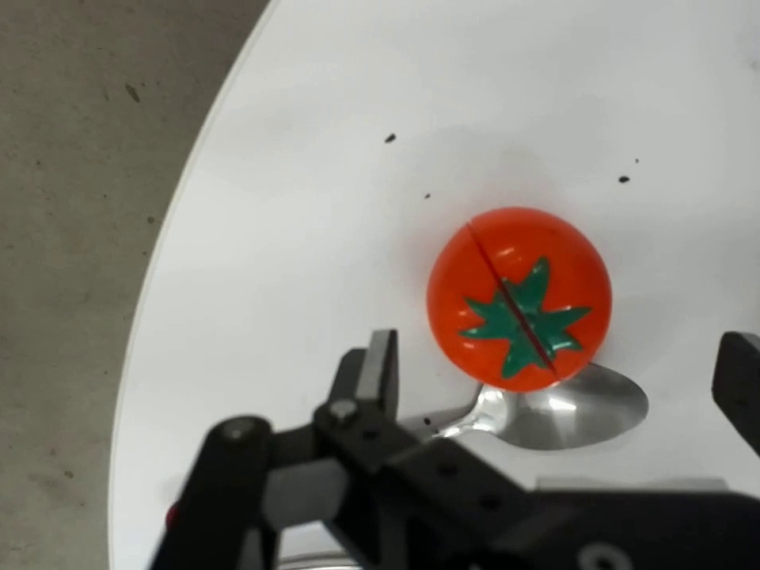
<question>Determine whether the tomato is narrower than 130 millimetres.</question>
<answer>Yep</answer>
<question>How much is the distance from the spoon seen at (566, 416) to the tomato seen at (520, 282)? No need to be exact. Write numbers in words.</question>
<answer>Seventy-two millimetres</answer>
